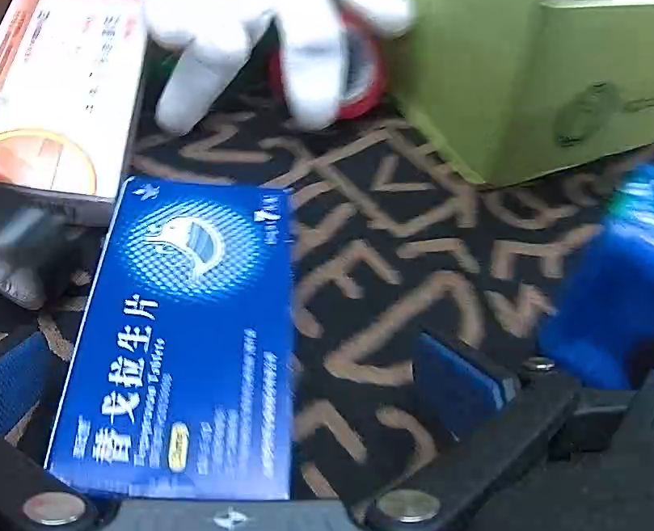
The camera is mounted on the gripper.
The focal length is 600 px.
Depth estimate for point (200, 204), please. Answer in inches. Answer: Roughly 7.4 in from the viewpoint.
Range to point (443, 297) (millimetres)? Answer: About 203 mm.
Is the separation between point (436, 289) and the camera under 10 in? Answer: Yes
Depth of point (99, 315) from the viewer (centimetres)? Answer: Looks like 15.3 cm.
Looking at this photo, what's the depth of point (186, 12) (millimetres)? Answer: The depth is 209 mm.
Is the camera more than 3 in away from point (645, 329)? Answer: Yes
